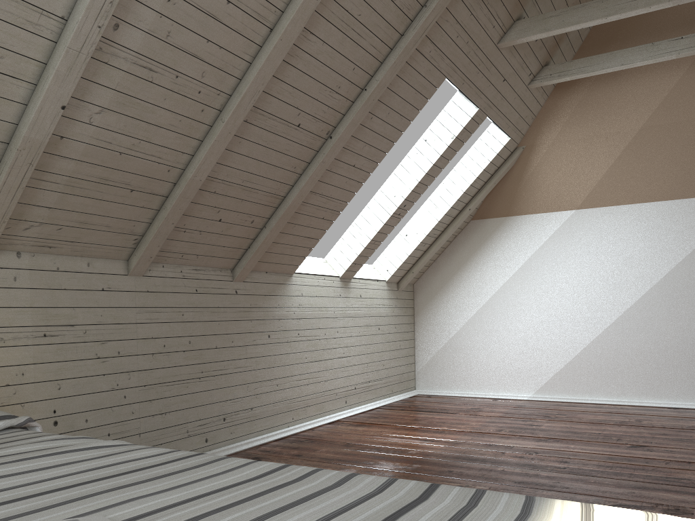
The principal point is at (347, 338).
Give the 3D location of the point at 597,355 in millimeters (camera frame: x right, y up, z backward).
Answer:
(1662, -114, -3965)

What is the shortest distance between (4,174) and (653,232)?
3587mm

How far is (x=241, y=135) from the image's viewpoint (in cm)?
216

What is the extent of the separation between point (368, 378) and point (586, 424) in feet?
4.50

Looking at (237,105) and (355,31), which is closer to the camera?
(237,105)

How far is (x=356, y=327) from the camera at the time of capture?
12.5ft

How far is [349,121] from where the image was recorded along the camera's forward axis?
2.45 meters

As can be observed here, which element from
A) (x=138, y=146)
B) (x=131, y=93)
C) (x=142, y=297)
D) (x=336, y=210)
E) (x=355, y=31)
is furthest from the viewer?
(x=336, y=210)

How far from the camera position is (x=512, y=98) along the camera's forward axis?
10.9 feet

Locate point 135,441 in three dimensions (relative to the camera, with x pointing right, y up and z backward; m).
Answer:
(-0.82, -0.40, -2.30)

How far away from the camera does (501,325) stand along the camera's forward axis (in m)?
4.28

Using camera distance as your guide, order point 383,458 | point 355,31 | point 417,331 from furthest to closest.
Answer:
point 417,331, point 383,458, point 355,31

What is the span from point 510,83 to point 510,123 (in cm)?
40

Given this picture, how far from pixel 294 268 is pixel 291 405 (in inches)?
28.7

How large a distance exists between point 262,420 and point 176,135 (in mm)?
1492

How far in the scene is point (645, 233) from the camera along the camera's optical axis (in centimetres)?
379

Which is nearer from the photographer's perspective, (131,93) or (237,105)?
(131,93)

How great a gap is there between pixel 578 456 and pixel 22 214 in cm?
228

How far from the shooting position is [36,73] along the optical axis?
1.51 meters

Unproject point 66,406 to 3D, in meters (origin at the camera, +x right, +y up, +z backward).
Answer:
(-0.96, -0.24, -2.05)

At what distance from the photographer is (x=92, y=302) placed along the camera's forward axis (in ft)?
7.01

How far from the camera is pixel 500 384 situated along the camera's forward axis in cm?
430

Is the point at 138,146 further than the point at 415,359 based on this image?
No
